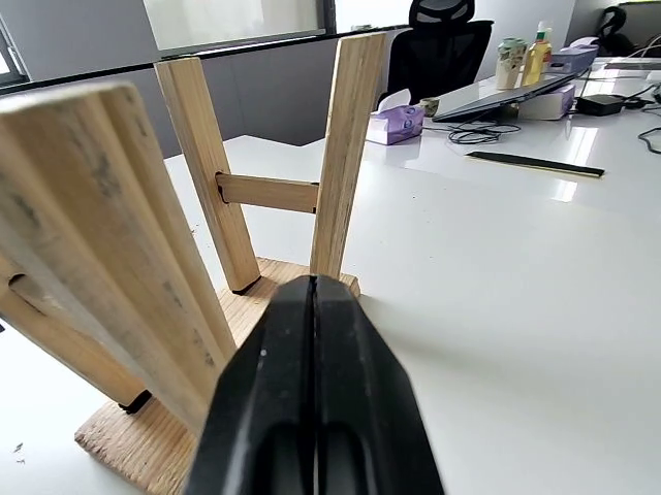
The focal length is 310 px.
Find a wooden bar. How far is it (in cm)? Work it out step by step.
Pixel: (272, 193)
Edge pixels: (264, 207), (267, 178)
Apparent size = √((267 − 264)² + (207 − 178)²) = 29 px
Physical size ≈ 2.2 cm
Distance from the camera = focal length × physical size ÷ apparent size = 310 × 2.2 ÷ 29 = 23.5 cm
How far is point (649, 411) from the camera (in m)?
0.208
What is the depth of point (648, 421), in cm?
20.3
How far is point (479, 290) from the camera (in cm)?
32.1
